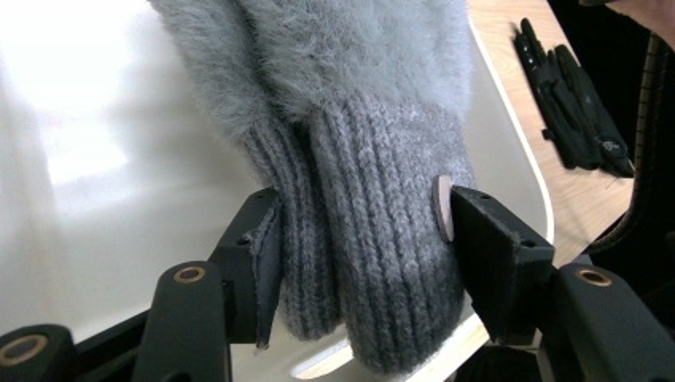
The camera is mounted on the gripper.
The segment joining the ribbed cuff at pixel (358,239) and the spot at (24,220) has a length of 13.7 cm.
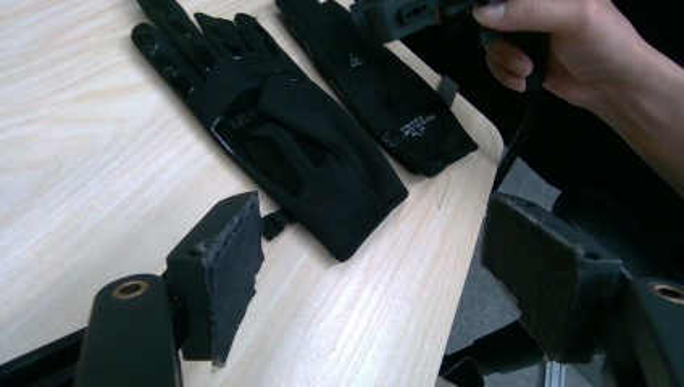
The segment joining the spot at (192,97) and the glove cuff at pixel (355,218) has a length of 12.1 cm.
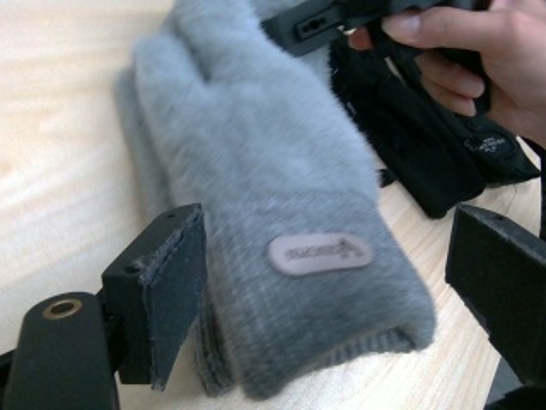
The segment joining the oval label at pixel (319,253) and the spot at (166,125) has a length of 9.3 cm.
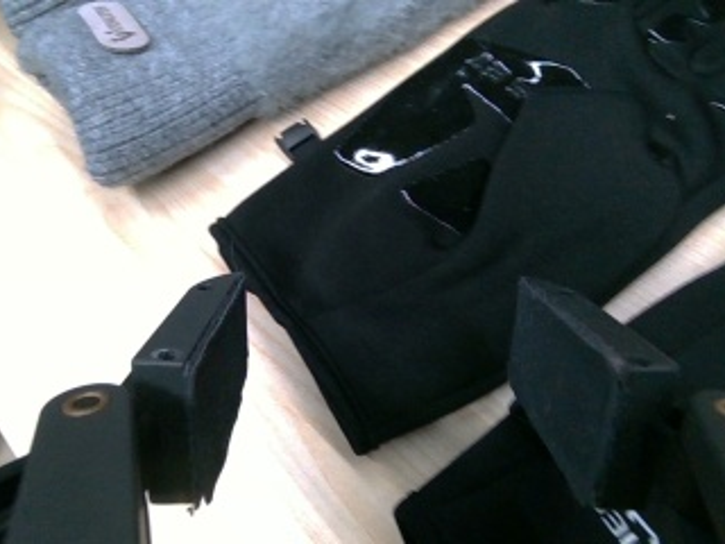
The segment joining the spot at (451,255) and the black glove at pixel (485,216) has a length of 1.5 cm.
